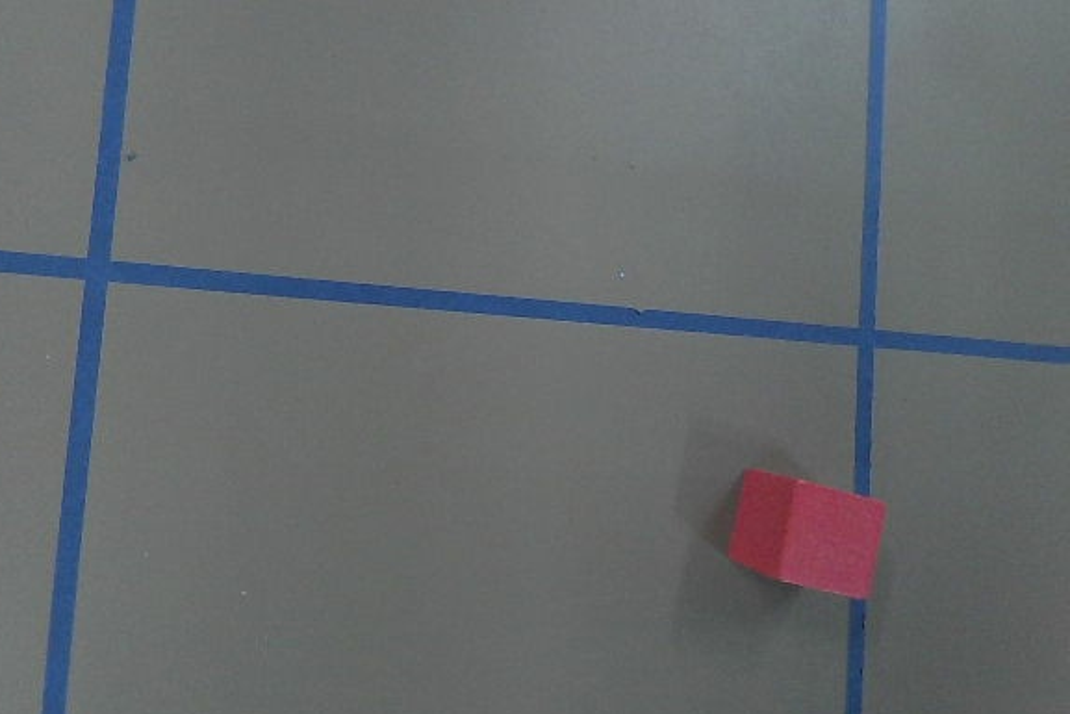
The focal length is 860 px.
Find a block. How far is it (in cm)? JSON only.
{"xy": [803, 533], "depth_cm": 41.2}
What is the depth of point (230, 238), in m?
0.415
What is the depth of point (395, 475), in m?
0.424
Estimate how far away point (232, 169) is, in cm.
41.7
